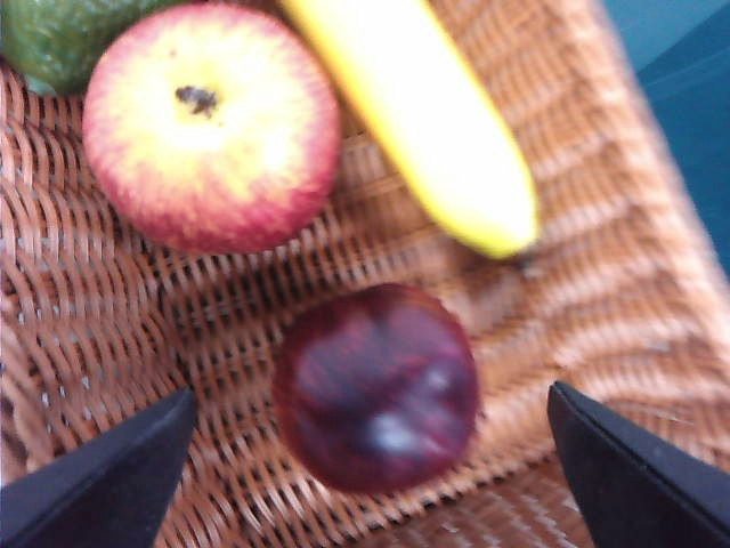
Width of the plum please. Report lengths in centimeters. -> About 5.6 cm, judging by the image.
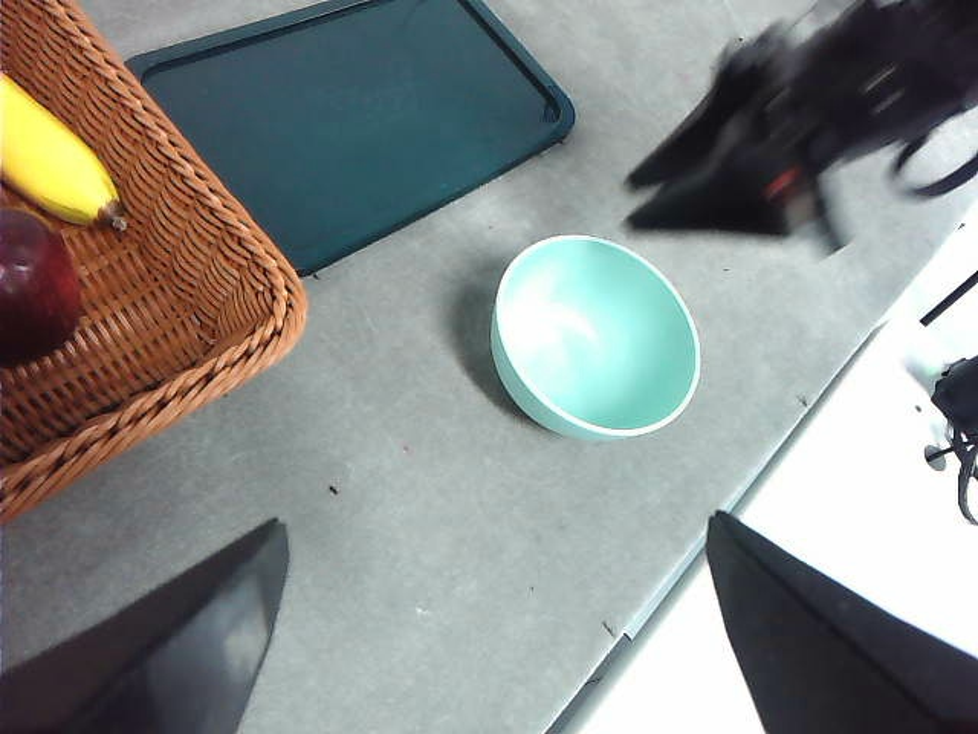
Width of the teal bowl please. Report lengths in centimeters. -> About 12.3 cm, judging by the image.
